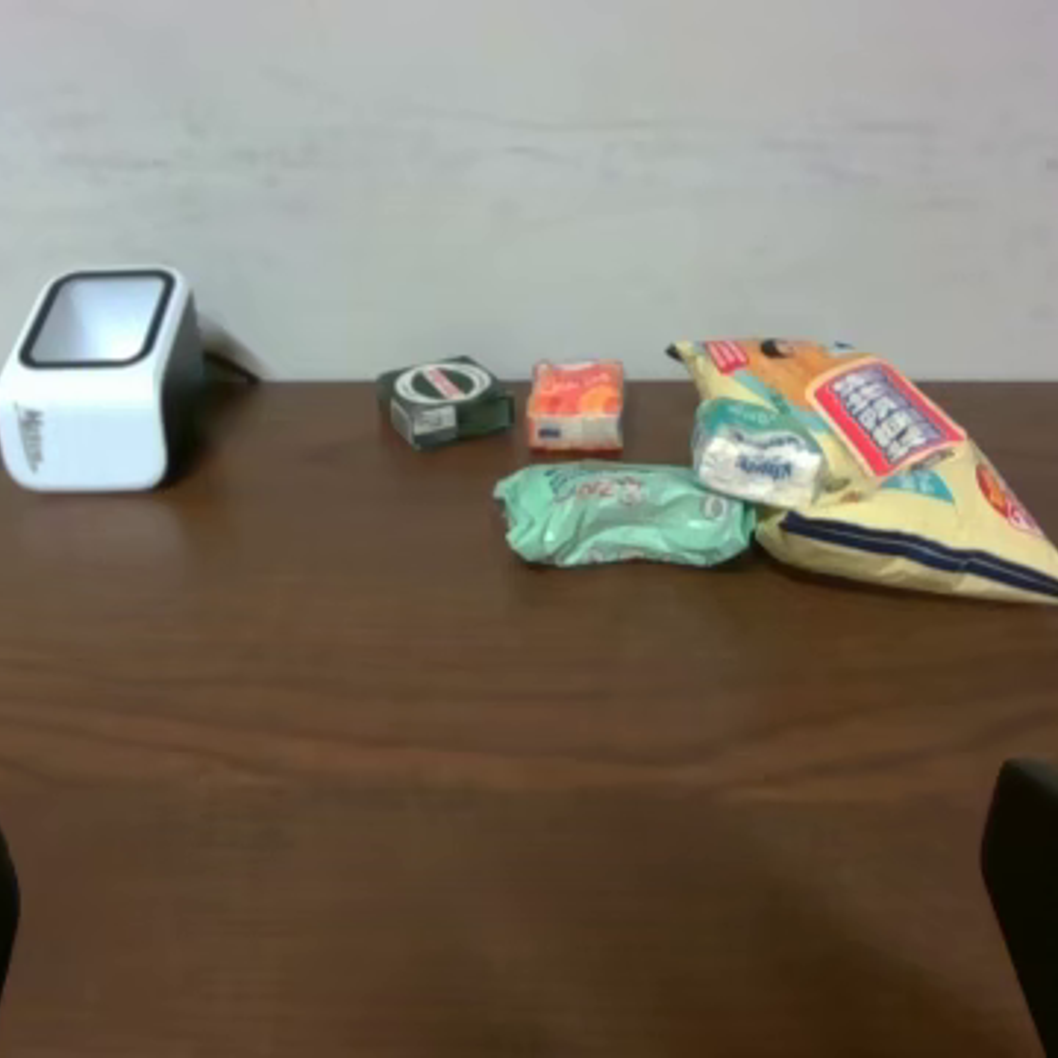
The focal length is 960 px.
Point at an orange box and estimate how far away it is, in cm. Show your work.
Position in the image: (577, 401)
Opposite edges: (527, 407), (621, 407)
Apparent size = 621 - 527 = 94 px
True size ~ 5.0 cm
Depth = focal length * true size / apparent size = 960 * 5.0 / 94 = 51.1 cm
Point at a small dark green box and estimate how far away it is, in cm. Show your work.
Position in the image: (445, 401)
Opposite edges: (388, 415), (500, 388)
Apparent size = sqrt((500 - 388)**2 + (415 - 388)**2) = 115 px
True size ~ 6.3 cm
Depth = focal length * true size / apparent size = 960 * 6.3 / 115 = 52.6 cm
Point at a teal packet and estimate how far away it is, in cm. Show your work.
Position in the image: (595, 512)
Opposite edges: (506, 514), (753, 514)
Apparent size = 753 - 506 = 247 px
True size ~ 10.5 cm
Depth = focal length * true size / apparent size = 960 * 10.5 / 247 = 40.8 cm
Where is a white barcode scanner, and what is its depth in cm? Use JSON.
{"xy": [101, 380], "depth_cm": 47.2}
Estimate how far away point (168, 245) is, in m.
0.578
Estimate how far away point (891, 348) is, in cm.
57.5
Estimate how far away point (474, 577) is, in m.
0.425
